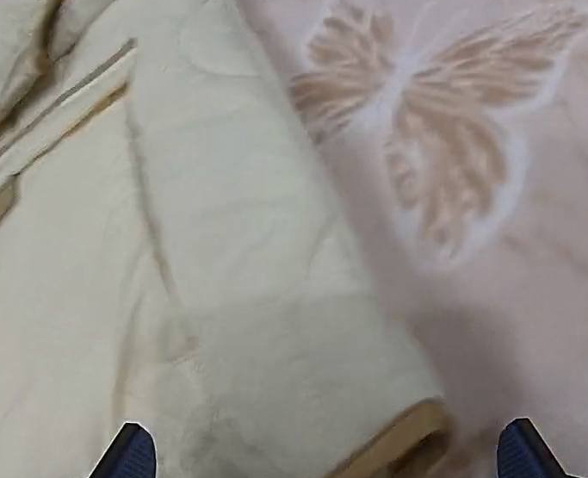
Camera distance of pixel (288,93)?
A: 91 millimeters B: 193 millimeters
B

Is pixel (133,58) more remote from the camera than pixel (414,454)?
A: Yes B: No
A

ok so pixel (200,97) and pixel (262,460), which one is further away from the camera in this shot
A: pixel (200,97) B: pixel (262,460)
A

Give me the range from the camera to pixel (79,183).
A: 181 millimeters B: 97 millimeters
A

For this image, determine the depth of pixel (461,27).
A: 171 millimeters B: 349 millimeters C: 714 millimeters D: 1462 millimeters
A

